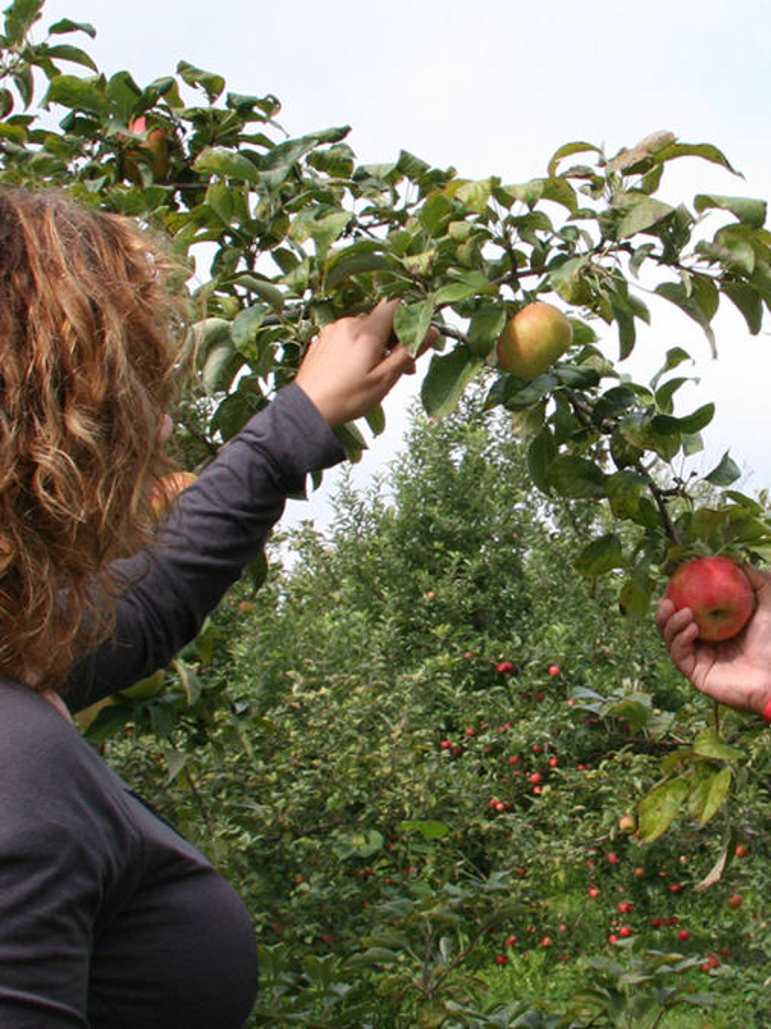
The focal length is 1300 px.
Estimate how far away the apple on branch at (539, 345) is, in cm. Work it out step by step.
Edges: (501, 370), (561, 310)
Actual span ≈ 9.6 cm
Span in pixels = √((561 - 501)² + (370 - 310)²) = 85 px
Depth = focal length × actual span / span in pixels = 1300 × 9.6 / 85 = 146.8 cm
